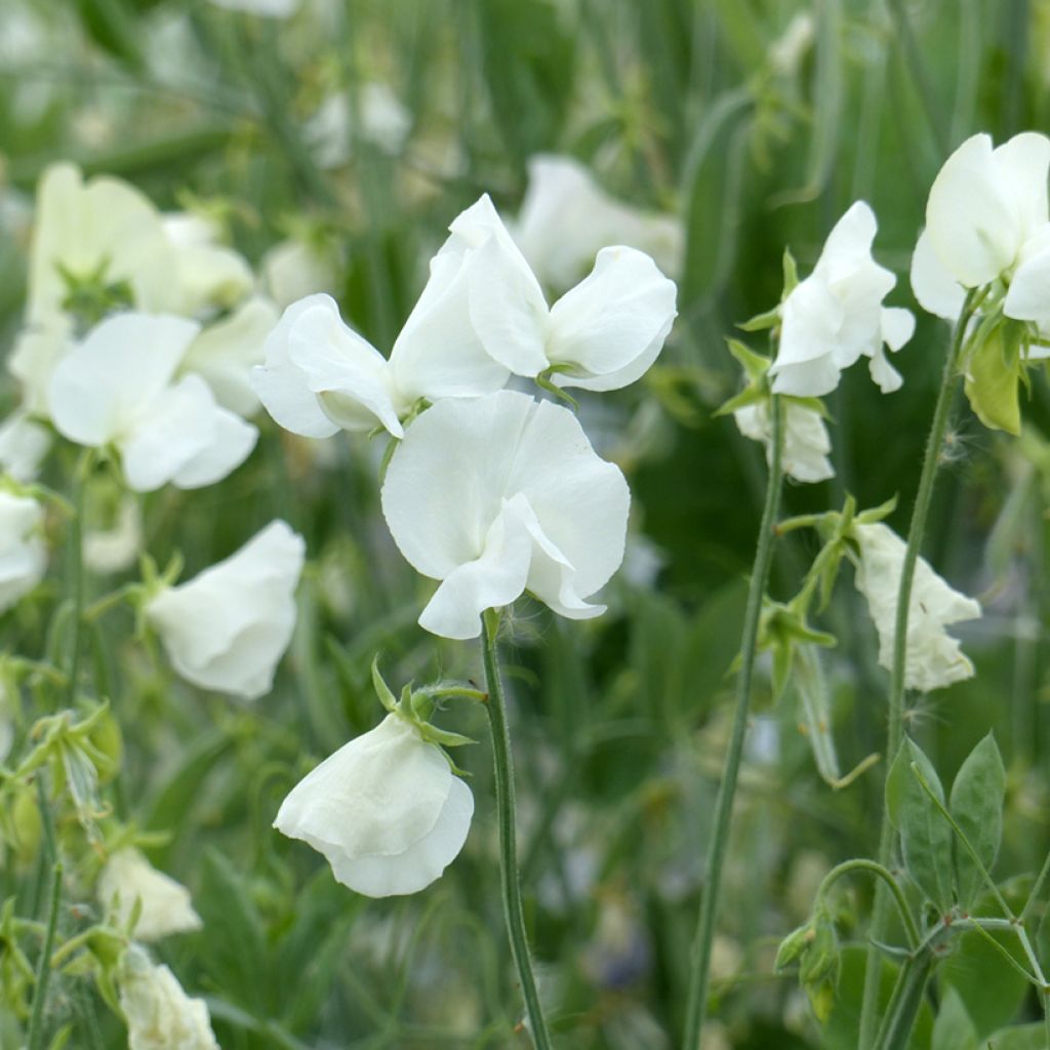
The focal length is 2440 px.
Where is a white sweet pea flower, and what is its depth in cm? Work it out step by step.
Pixel: (505, 509)
Edges: (393, 457), (617, 563)
Size in the image = sqrt((617 - 393)**2 + (563 - 457)**2) = 248 px
Real size ~ 4.2 cm
Depth = focal length * real size / size in the image = 2440 * 4.2 / 248 = 41.3 cm
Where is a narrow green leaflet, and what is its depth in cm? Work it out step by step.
Pixel: (977, 815)
Edges: (967, 905), (991, 733)
Size in the image = sqrt((991 - 967)**2 + (905 - 733)**2) = 174 px
Real size ~ 3.1 cm
Depth = focal length * real size / size in the image = 2440 * 3.1 / 174 = 43.5 cm
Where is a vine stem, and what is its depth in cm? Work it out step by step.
Pixel: (734, 736)
Edges: (692, 1046), (781, 405)
Size in the image = sqrt((781 - 692)**2 + (1046 - 405)**2) = 647 px
Real size ~ 12.1 cm
Depth = focal length * real size / size in the image = 2440 * 12.1 / 647 = 45.6 cm
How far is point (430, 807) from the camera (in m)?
0.416
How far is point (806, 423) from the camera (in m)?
0.480
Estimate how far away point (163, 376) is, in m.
0.543
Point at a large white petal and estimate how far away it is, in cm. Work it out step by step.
Pixel: (972, 216)
Edges: (966, 139), (977, 286)
Size in the image = sqrt((977 - 966)**2 + (286 - 139)**2) = 147 px
Real size ~ 2.6 cm
Depth = focal length * real size / size in the image = 2440 * 2.6 / 147 = 43.2 cm
